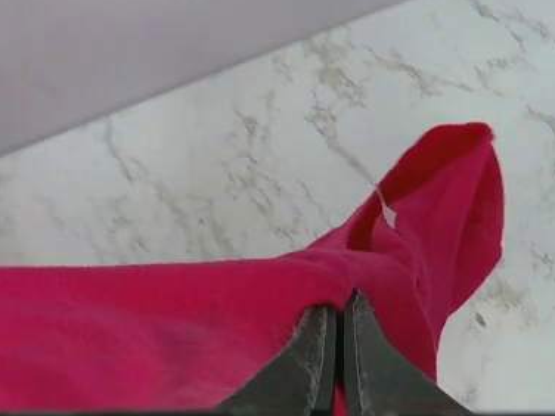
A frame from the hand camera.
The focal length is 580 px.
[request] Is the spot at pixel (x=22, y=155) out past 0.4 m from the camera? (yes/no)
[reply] Yes
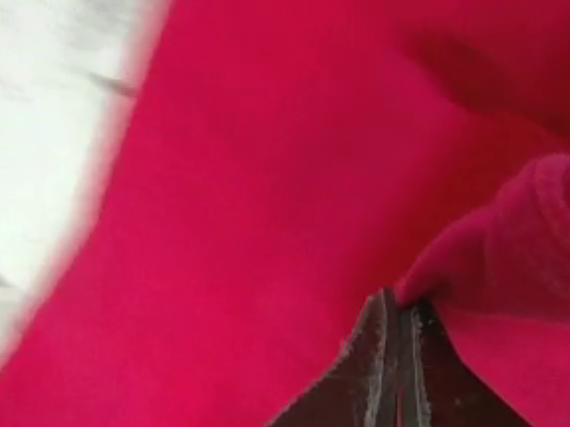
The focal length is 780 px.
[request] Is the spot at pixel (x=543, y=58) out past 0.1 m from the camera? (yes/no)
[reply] Yes
